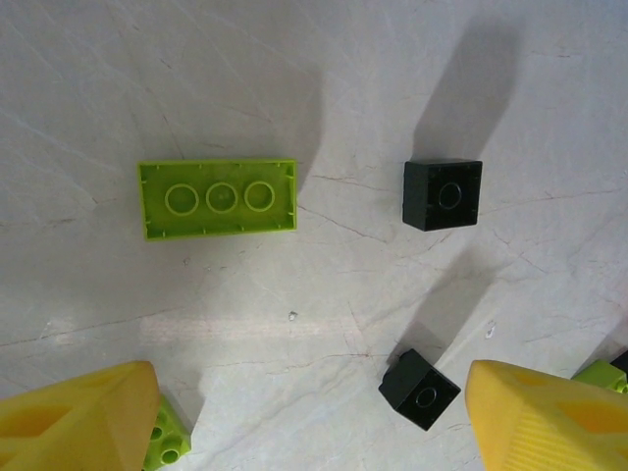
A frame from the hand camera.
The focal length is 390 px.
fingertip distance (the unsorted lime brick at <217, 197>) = 0.094m
